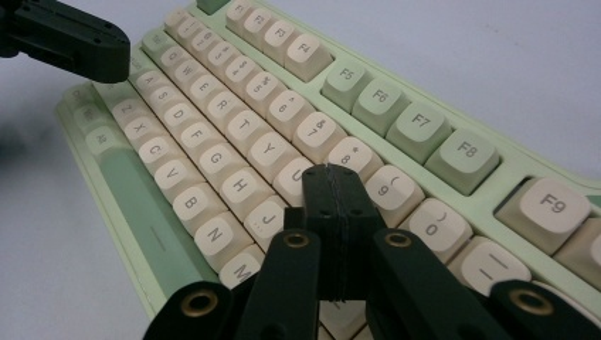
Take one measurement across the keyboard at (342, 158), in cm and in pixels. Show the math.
Actual size ~ 21.5 cm
Edges: (73, 156), (545, 161)
Size in pixels = sqrt((545 - 73)**2 + (161 - 156)**2) = 472 px
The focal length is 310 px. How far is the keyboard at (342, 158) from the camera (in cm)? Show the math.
Depth = focal length * actual size / size in pixels = 310 * 21.5 / 472 = 14.1 cm
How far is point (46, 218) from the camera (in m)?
0.173
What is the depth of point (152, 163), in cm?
14.0
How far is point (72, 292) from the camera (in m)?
0.147
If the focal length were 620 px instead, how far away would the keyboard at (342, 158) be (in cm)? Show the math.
Depth = focal length * actual size / size in pixels = 620 * 21.5 / 472 = 28.2 cm
